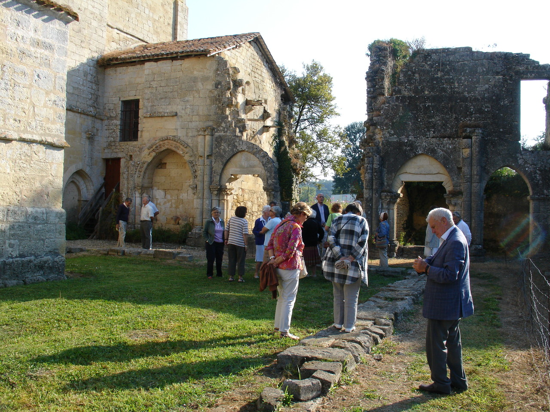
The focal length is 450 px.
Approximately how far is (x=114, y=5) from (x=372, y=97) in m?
12.3

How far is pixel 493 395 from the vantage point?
398cm

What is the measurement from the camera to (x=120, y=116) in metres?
18.7

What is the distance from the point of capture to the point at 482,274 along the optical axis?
1133 cm

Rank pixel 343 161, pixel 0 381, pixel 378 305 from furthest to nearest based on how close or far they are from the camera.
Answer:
pixel 343 161, pixel 378 305, pixel 0 381

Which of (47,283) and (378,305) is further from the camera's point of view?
(47,283)

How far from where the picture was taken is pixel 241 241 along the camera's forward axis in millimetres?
9148

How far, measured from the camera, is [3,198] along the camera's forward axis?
782cm

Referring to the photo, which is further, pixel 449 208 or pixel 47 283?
pixel 449 208

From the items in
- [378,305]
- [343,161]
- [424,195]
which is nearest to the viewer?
[378,305]

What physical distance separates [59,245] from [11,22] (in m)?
4.11

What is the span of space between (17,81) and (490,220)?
16.0 meters

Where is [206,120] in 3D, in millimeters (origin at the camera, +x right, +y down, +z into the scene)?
(-2603, -3219, 17062)

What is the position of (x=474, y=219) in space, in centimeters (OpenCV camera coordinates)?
(620, 42, 1403)

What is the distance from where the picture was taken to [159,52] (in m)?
17.6

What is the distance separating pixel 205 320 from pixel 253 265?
18.8ft

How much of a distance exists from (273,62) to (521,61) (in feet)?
34.3

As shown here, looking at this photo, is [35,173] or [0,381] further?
[35,173]

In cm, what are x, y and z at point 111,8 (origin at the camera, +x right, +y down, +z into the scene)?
(-709, -858, 1959)

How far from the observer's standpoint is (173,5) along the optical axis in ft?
75.8

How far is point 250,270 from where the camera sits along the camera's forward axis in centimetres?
1105

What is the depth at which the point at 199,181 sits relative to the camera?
17.0 meters

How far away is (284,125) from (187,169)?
4894mm
